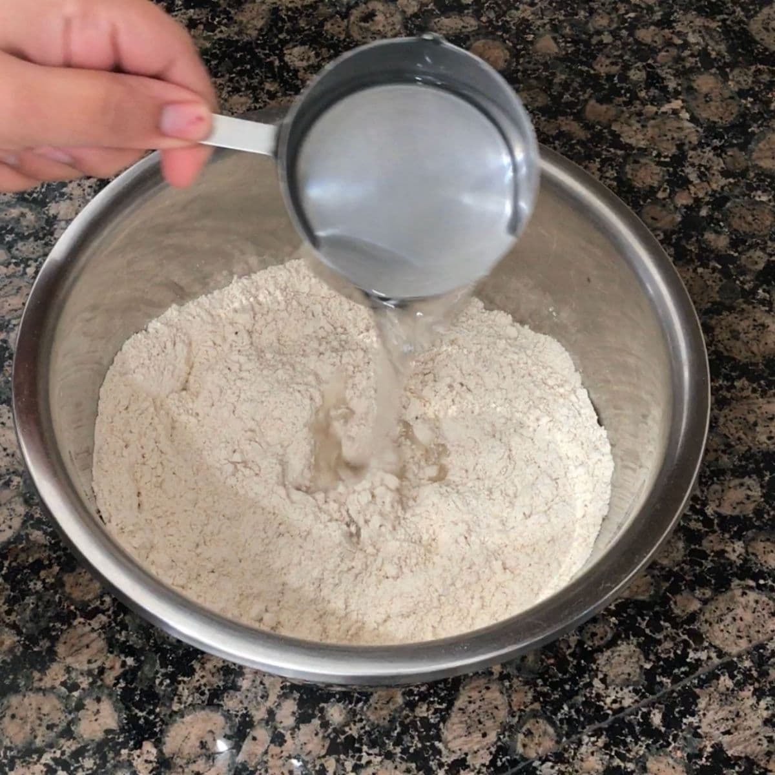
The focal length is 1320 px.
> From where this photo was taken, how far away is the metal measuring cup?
approximately 41.1 cm
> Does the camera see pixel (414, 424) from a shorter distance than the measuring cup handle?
no
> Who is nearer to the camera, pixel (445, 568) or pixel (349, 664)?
pixel (349, 664)
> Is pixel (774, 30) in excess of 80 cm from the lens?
no
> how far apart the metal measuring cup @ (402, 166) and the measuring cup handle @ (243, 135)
approximately 5.2 cm
